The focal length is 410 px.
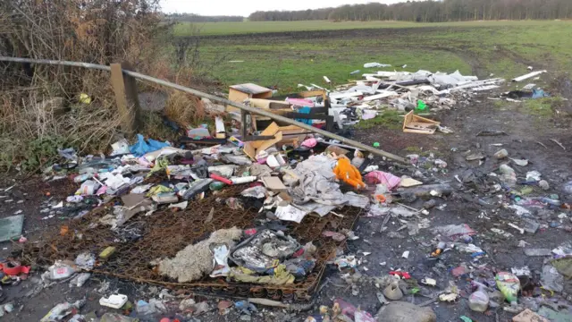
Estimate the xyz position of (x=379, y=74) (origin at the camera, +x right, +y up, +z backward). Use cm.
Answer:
(307, 283, -1336)

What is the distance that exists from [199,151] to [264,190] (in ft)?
6.20

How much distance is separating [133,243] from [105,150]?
2794 mm

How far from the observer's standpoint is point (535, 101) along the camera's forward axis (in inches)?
381

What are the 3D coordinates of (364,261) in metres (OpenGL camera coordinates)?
(0.75, -0.96, -3.88)

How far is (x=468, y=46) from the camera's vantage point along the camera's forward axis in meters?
21.5

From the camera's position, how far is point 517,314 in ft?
10.3

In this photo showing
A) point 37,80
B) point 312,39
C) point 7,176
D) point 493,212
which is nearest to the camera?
point 493,212

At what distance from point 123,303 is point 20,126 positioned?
446 cm

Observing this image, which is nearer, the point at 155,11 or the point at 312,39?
the point at 155,11

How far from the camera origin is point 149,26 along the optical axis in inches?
318

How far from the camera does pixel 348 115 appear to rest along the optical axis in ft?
29.6

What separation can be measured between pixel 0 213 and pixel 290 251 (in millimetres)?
3717

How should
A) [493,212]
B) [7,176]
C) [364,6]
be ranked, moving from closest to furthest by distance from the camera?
[493,212], [7,176], [364,6]

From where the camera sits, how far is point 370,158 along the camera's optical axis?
253 inches

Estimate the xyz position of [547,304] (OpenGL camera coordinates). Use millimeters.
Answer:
(2071, -1137, -3223)

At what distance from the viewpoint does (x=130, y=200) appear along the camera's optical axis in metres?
4.94

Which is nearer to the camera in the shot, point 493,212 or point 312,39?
point 493,212

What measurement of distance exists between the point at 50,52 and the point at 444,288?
281 inches

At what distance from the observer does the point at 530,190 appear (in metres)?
5.15

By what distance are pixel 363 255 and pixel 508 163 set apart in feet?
11.2

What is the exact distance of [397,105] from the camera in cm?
973

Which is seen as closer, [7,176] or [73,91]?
[7,176]
